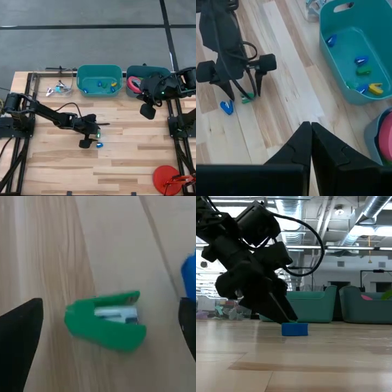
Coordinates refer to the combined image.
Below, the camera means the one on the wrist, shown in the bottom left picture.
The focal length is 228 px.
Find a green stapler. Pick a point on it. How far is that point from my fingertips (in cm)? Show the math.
Where the fingertips would meet: at (112, 307), depth ≈ 11.0 cm
Green stapler: at (105, 320), depth ≈ 10.8 cm
Forward = object depth − fingertip depth = 10.8 − 11.0 = -0.2 cm
Right of the fingertips ≈ -0.3 cm
Down from the fingertips ≈ 0.6 cm
Distance = √(forward² + right² + down²) = √((-0.2)² + (-0.3)² + 0.6²) = 0.7 cm
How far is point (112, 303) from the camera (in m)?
0.116
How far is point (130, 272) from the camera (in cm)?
13.4
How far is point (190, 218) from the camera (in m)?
0.147
